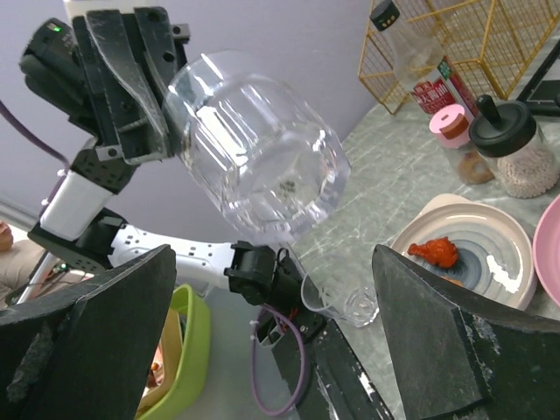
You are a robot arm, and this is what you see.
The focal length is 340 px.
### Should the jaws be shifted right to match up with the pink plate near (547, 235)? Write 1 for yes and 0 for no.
1

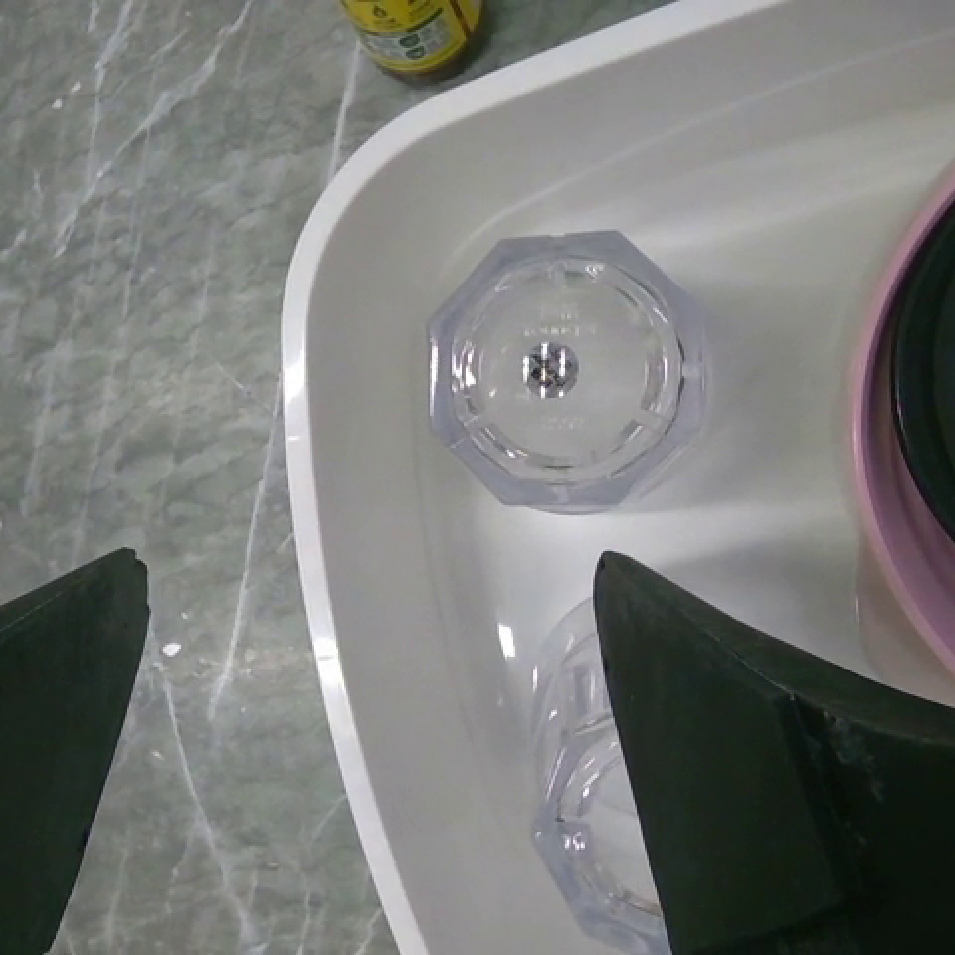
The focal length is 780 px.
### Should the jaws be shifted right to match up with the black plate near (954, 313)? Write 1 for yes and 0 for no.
1

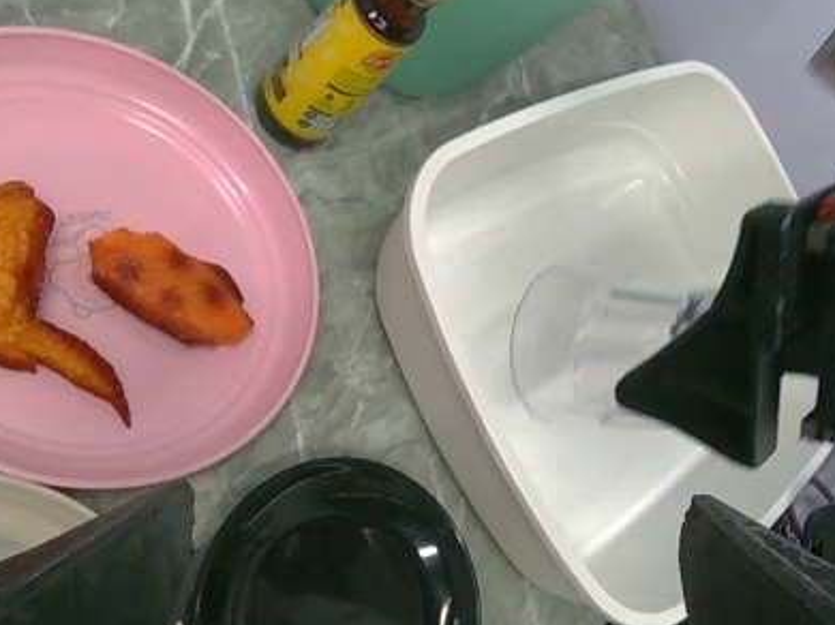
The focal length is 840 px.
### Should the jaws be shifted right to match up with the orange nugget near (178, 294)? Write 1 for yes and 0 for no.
0

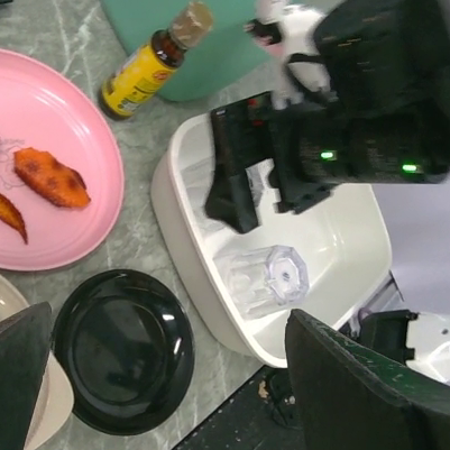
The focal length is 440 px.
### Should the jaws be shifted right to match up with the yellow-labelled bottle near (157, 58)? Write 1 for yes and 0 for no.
0

